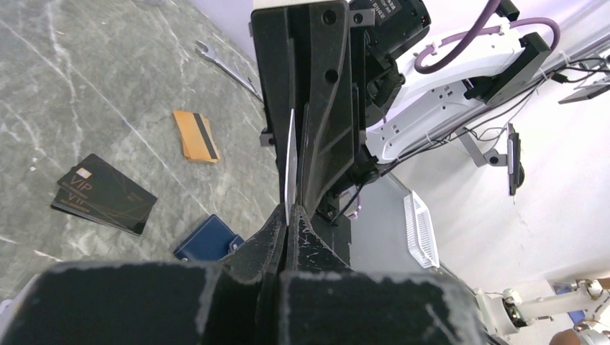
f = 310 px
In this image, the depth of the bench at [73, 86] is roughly 0.37 m.
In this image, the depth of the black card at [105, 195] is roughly 0.33 m.
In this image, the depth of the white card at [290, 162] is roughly 0.16 m.
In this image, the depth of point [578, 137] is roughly 1.15 m.
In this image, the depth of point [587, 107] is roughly 1.05 m.
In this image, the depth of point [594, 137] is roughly 1.15 m.
